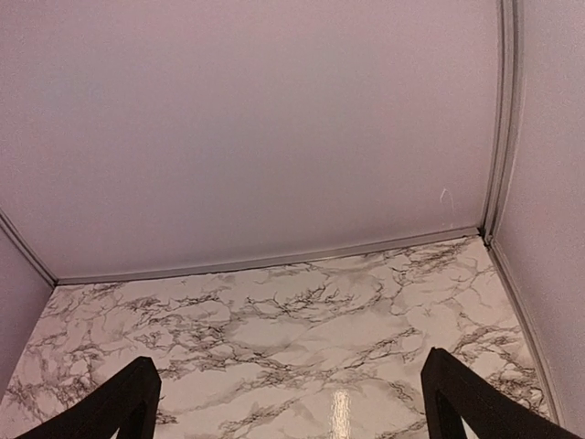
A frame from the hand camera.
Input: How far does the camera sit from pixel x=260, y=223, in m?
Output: 0.608 m, roughly.
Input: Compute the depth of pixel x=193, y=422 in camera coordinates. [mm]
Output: Estimated at 406 mm.
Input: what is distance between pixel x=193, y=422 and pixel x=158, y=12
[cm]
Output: Around 62.1 cm, point to point.
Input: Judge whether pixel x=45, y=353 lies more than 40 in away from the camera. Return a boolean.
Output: False
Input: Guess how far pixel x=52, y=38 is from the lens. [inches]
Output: I'd estimate 14.9 in.
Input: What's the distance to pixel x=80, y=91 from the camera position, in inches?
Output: Around 17.5 in.
